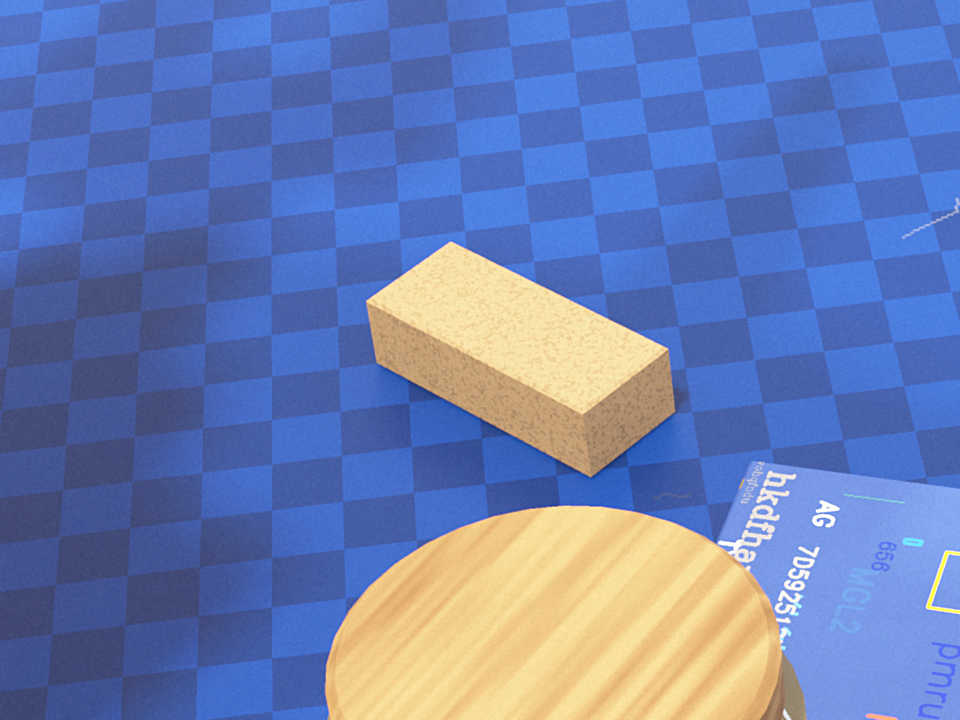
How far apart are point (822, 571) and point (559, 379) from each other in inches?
3.79

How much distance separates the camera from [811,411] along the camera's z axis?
2.539ft

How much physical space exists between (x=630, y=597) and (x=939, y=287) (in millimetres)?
249

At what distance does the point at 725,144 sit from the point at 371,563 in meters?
0.177

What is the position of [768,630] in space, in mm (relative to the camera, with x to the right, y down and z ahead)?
(50, 47, 568)

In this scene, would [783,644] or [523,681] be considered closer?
[523,681]

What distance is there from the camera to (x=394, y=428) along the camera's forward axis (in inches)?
30.99

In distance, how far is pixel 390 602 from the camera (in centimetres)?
58.5

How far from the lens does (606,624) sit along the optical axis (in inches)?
22.61

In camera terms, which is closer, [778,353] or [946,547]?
[946,547]

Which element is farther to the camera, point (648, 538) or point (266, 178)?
point (266, 178)

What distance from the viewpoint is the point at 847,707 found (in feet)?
2.166

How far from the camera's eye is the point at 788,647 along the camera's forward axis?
26.60 inches

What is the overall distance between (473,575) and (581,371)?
0.590ft

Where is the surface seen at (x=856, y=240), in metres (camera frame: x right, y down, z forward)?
(0.095, -0.030, 0.824)

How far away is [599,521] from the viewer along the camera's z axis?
59.6 centimetres

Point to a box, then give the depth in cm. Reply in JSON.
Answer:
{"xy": [522, 357], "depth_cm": 76.9}

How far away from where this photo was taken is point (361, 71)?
0.911 meters
